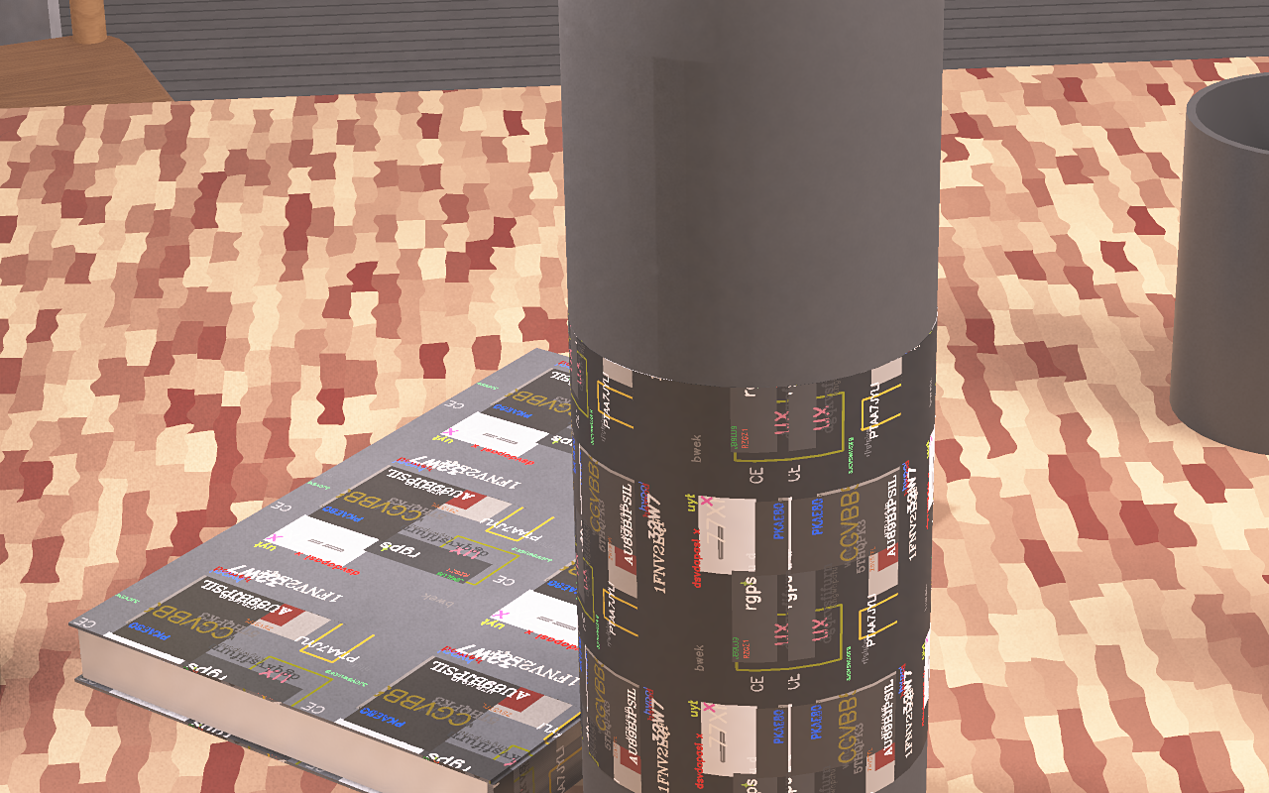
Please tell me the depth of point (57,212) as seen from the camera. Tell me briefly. Point (57,212) appears at a camera distance of 124.0 cm.
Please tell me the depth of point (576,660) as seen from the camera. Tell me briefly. Point (576,660) appears at a camera distance of 88.4 cm.
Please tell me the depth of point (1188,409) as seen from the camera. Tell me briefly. Point (1188,409) appears at a camera distance of 104.9 cm.
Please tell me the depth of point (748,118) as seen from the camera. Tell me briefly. Point (748,118) appears at a camera distance of 69.6 cm.
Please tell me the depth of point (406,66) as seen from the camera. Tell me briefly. Point (406,66) appears at a camera distance of 396.8 cm.
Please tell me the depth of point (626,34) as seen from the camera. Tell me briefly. Point (626,34) appears at a camera distance of 70.1 cm.
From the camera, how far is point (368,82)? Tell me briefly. Point (368,82) has a depth from the camera of 391.9 cm.
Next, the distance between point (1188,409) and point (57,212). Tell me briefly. A straight line from point (1188,409) to point (57,212) would be 45.4 cm long.
